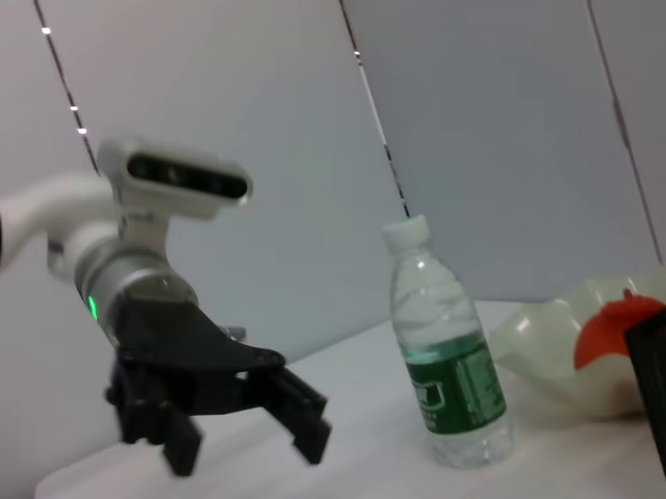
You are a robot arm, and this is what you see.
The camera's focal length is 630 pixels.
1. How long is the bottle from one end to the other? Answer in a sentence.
A ruler laid along the bottle would read about 7.1 in.
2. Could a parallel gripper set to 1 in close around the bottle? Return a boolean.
false
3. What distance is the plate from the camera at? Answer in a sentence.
Along the camera's viewing axis, the plate is 21.8 in out.
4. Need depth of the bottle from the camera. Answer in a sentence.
The distance between the lens and the bottle is 17.1 in.
